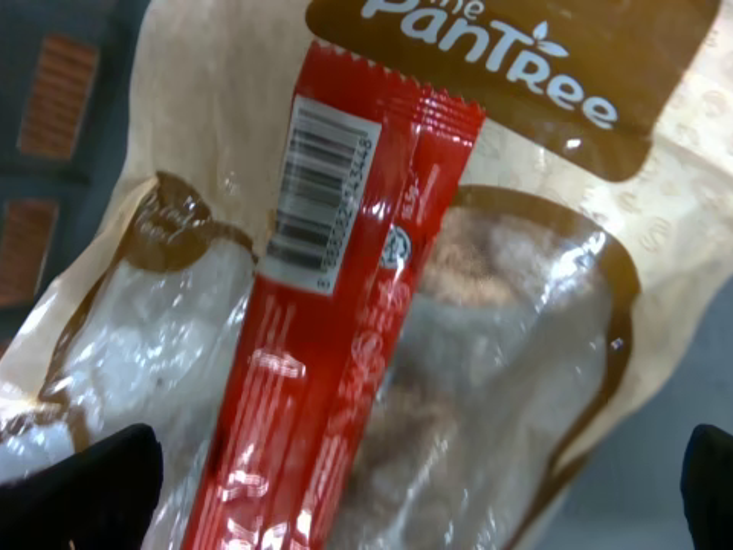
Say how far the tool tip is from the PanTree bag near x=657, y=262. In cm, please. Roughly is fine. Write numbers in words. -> six centimetres
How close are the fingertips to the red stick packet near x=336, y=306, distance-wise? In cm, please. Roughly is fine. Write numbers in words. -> three centimetres
